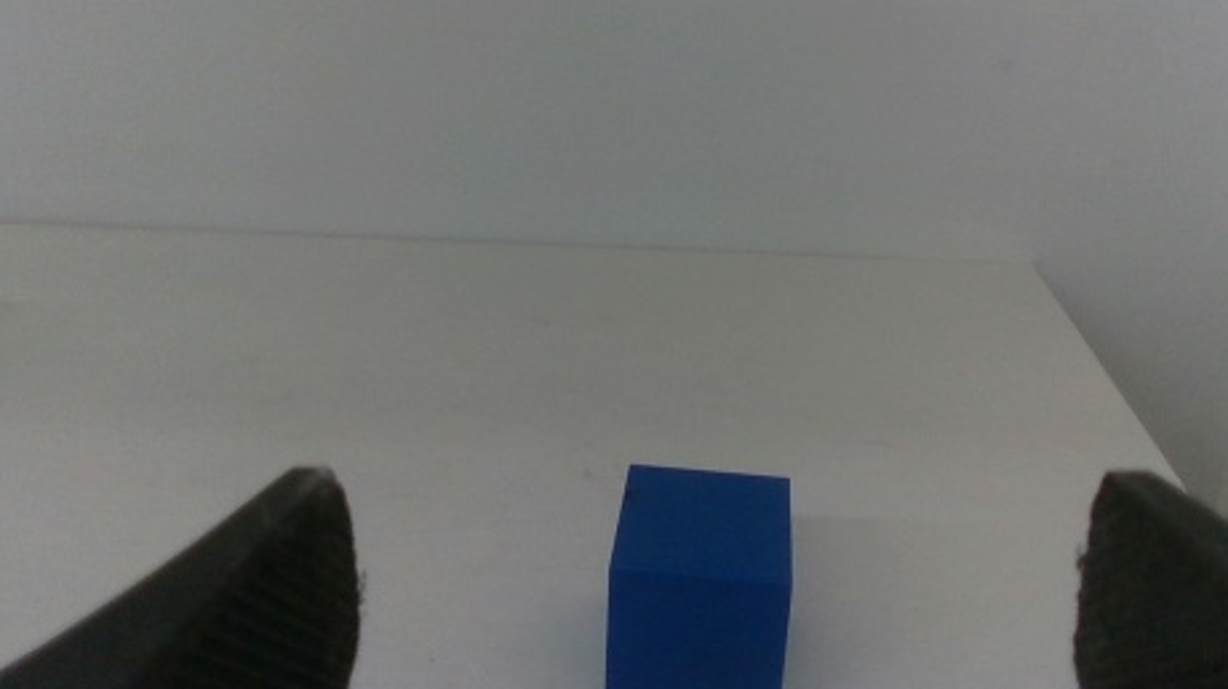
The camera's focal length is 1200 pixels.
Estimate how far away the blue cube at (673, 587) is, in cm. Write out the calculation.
Actual size ≈ 4.9 cm
Edge pixels: (610, 585), (792, 592)
Size in the image = √((792 − 610)² + (592 − 585)²) = 182 px
Distance from the camera = focal length × actual size / size in the image = 1200 × 4.9 / 182 = 32.3 cm
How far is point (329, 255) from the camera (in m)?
0.64
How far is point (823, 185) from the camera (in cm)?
65.1
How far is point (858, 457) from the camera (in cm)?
48.0
